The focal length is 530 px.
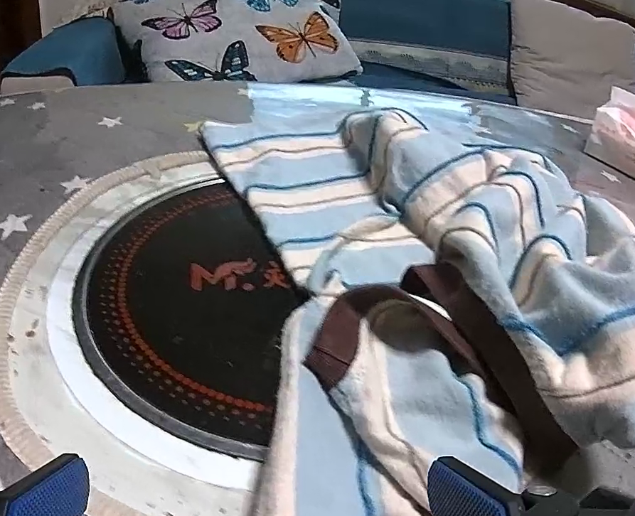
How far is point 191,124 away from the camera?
1.471 ft

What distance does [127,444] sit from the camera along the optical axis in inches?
7.45

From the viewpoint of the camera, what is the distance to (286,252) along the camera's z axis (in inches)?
11.86

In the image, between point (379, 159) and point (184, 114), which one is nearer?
point (379, 159)

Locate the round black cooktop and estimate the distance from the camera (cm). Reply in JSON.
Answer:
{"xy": [178, 330], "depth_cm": 24.6}

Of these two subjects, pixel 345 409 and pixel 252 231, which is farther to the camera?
pixel 252 231

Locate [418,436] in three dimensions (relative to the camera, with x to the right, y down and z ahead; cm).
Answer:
(4.1, 6.9, 19.8)

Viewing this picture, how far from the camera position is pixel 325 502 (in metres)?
0.17

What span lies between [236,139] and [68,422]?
0.896 ft

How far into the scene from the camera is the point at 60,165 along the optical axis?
37.3 centimetres

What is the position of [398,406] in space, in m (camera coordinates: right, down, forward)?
(0.034, 0.059, 0.209)

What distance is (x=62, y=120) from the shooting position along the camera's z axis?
17.64 inches

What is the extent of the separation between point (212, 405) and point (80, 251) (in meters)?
0.14

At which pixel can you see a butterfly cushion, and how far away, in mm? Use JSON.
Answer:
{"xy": [246, 21], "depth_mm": 1407}

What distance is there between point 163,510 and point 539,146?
0.50m

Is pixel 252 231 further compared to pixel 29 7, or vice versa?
pixel 29 7

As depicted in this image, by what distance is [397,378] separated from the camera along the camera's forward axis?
0.713 feet

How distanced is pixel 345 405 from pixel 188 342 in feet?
0.27

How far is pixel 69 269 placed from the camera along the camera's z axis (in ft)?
0.90
